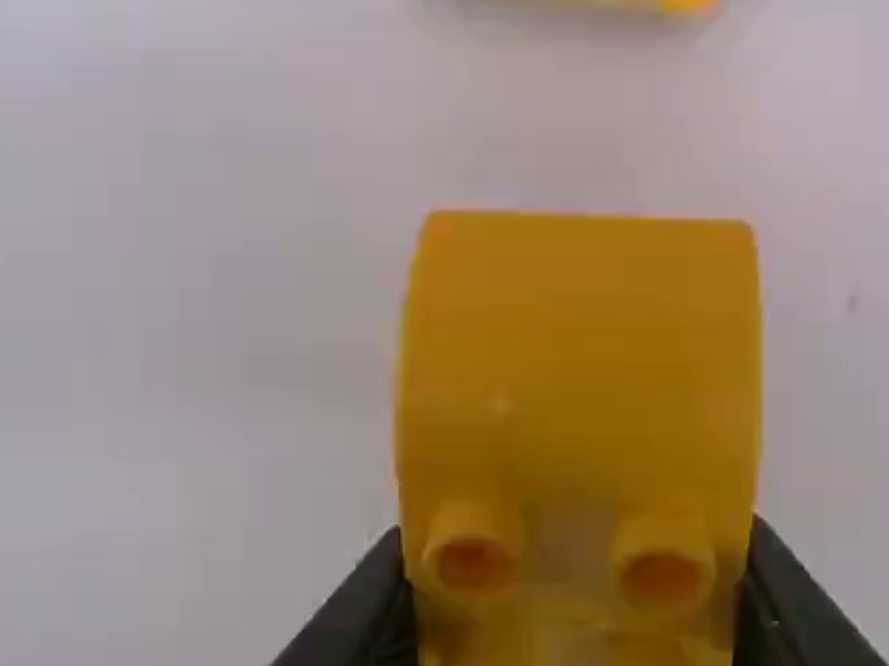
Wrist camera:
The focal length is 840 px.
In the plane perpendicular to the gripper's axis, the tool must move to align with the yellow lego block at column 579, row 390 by 0 millimetres to the right and 32 millimetres up.
